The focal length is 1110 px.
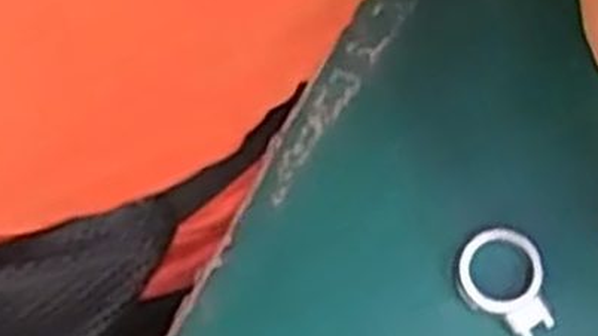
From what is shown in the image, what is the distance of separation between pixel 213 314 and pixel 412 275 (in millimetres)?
67

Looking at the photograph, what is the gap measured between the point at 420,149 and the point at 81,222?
0.12 m

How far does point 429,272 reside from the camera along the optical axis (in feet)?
1.15

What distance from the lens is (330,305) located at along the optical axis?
35.6cm

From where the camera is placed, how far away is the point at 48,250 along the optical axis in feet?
1.25

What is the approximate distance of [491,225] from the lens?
1.129 ft

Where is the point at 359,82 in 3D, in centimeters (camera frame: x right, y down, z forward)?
(2.0, -2.9, 36.9)

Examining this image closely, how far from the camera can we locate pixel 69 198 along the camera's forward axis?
0.35 meters

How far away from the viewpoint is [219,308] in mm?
366

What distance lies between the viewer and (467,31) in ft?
1.23

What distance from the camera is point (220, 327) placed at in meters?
0.36

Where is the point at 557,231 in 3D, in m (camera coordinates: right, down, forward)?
(0.081, 0.020, 0.346)

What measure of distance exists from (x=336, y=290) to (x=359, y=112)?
2.39 inches

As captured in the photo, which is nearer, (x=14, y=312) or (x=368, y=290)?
(x=368, y=290)

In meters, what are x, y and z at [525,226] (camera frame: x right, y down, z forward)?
(0.071, 0.018, 0.343)

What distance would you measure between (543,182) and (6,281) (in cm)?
18.3

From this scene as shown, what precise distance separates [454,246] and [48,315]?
14.5cm

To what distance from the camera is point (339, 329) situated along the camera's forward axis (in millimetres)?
353

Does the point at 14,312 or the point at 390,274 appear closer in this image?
the point at 390,274
